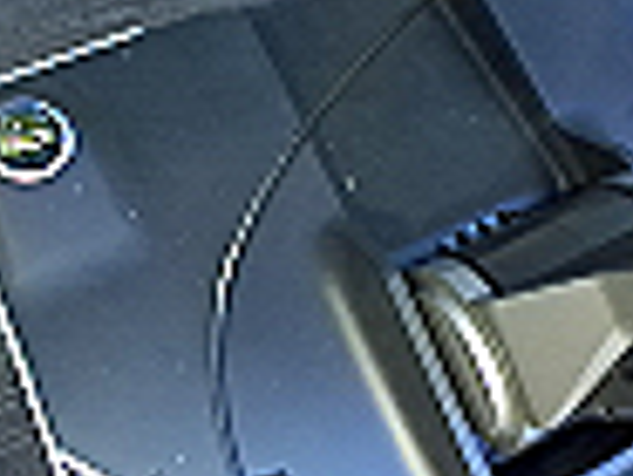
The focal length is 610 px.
sensor-to-point (595, 91) distance - 19.5 inches
shallower of point (166, 105) and point (541, 17) - point (166, 105)
depth reading for point (119, 472) - 14.8 inches
depth to point (513, 173) - 19.4 inches
direct distance point (166, 105)–point (595, 91) - 13.5 inches
viewer distance to point (507, 132) - 19.8 inches
distance camera to point (139, 159) - 16.8 inches
